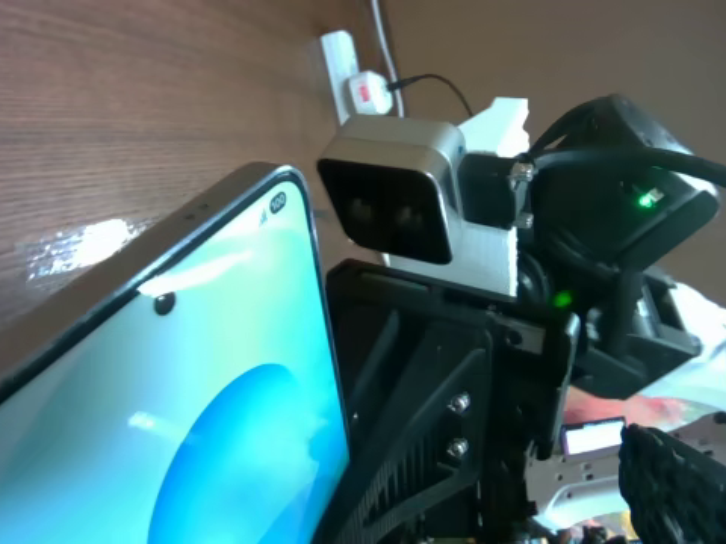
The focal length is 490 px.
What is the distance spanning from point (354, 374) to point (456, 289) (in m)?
0.048

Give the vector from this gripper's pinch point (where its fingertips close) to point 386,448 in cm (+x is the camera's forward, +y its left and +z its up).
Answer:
(4.0, 0.0, -1.5)

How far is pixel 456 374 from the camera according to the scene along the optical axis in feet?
0.479

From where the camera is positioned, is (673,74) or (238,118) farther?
(673,74)

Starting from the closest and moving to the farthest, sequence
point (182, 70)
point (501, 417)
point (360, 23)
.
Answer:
point (501, 417) → point (182, 70) → point (360, 23)

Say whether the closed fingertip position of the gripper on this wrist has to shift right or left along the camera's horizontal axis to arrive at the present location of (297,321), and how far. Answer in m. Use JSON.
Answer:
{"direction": "left", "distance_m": 0.019}

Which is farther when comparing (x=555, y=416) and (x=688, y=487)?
(x=555, y=416)

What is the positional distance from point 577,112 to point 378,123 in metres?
0.102

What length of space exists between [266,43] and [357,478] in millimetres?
418

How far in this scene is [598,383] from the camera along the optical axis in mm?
248

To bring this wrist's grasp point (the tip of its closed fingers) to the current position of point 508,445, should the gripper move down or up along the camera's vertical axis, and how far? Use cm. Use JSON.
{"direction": "down", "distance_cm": 2.8}

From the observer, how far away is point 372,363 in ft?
0.519

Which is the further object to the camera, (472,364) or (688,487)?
(472,364)

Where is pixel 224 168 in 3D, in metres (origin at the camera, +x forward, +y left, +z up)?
(0.356, 0.097, 0.073)

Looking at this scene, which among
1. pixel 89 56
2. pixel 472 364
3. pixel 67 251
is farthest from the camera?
pixel 89 56

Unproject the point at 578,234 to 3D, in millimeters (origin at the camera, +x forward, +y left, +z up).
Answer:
(206, -93, 16)

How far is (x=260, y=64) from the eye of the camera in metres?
0.432

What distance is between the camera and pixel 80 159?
0.811 ft

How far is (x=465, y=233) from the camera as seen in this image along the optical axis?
0.514 feet

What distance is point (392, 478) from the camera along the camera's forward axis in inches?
5.47

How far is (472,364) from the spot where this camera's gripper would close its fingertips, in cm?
6.1

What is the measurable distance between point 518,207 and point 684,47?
90.3 cm

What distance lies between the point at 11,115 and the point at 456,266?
7.80 inches

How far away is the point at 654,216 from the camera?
0.623ft

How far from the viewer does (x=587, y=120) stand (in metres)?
0.194

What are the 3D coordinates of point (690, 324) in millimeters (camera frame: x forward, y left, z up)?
(262, -185, -30)

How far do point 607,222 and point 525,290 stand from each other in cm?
4.4
